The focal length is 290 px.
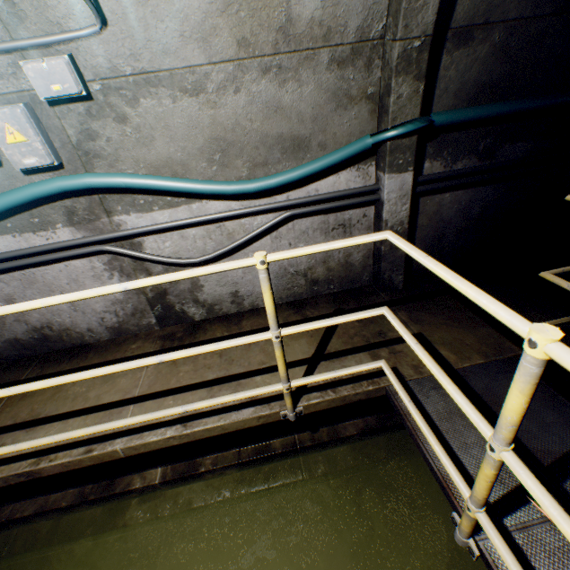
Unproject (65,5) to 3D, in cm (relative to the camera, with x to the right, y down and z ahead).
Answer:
(-133, -169, 174)

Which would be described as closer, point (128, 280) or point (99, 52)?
point (99, 52)

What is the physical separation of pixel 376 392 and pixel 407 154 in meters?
2.02

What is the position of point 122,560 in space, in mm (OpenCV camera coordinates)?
(-1290, 2189, 2276)

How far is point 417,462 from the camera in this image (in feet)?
8.50

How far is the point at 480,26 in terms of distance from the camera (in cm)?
225

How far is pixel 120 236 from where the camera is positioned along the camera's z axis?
259 centimetres

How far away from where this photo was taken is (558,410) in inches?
72.7

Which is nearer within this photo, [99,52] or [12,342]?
[99,52]

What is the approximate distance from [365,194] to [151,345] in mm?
2682

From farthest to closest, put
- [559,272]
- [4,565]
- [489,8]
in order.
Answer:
1. [4,565]
2. [489,8]
3. [559,272]

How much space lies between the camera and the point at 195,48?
202cm

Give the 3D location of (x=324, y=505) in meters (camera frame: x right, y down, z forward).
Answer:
(0.33, 1.85, 2.41)

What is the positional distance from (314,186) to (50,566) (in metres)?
3.90

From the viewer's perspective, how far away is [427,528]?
2.19 m

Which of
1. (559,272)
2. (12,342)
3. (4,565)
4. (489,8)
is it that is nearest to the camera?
(559,272)

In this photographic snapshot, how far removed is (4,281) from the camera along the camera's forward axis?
8.85 feet

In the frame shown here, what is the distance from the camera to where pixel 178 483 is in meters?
2.53

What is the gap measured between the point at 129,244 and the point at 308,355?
196cm

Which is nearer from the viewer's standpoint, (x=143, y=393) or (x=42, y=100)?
(x=42, y=100)

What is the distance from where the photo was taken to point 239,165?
2526 millimetres

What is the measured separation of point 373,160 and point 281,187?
3.06 ft

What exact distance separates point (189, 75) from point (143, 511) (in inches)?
138
